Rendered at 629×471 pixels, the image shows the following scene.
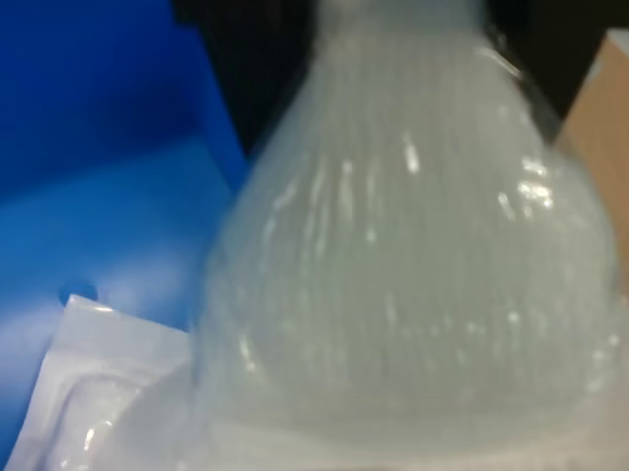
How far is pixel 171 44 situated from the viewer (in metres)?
0.309

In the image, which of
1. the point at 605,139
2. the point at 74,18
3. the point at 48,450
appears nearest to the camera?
the point at 48,450

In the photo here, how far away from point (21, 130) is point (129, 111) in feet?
0.118

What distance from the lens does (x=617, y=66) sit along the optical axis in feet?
1.369

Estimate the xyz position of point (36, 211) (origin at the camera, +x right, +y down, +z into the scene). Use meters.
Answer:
(-0.090, -0.008, 0.308)

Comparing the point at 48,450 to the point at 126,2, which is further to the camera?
the point at 126,2

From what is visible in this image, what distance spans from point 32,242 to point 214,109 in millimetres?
74

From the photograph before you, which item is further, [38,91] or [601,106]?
[601,106]

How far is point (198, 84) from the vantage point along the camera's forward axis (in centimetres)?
31.9

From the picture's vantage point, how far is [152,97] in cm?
32.6

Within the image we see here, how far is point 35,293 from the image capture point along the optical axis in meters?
0.294

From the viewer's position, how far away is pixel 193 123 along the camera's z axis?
332 millimetres

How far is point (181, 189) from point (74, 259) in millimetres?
44

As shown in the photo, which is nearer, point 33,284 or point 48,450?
point 48,450

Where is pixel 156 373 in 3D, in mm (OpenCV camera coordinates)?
(-46, 40, 272)

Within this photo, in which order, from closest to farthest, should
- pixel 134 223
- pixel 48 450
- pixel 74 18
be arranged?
pixel 48 450
pixel 74 18
pixel 134 223

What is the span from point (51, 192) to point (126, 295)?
1.77 inches

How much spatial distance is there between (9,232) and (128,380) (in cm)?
7.1

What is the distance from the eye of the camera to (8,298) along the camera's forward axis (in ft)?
0.959

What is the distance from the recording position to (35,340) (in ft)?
0.942

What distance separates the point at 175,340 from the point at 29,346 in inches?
1.75

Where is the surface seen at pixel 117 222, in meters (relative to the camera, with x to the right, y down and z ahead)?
(-0.065, -0.004, 0.312)

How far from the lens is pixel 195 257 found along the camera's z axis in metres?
0.311
